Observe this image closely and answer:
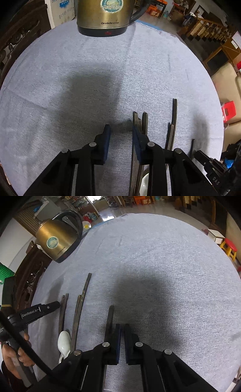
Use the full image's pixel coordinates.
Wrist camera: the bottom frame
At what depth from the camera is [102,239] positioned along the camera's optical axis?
235 mm

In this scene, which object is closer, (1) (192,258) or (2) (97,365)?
(2) (97,365)

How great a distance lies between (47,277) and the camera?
1.074 feet

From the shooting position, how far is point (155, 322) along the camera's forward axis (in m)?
0.113

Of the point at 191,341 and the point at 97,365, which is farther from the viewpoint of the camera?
the point at 191,341

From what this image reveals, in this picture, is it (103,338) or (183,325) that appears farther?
(103,338)

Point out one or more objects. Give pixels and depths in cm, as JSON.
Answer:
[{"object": "grey tabletop", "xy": [165, 271], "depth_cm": 13.0}, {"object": "white spoon", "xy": [64, 341], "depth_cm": 15.6}]

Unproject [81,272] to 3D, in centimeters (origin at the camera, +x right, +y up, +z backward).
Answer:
(-9.8, 7.3, -20.5)

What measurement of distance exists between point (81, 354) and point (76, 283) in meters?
0.182

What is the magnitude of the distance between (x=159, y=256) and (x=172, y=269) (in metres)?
0.036

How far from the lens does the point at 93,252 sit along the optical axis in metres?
0.219

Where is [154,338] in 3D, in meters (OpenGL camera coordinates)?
(0.042, -0.046, -0.107)

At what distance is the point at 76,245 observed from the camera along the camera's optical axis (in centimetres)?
29.9

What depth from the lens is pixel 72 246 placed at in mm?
287

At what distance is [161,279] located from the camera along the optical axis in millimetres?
129

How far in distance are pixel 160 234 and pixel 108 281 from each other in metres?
0.165

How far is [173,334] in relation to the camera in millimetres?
99

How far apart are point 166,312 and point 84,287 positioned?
157mm
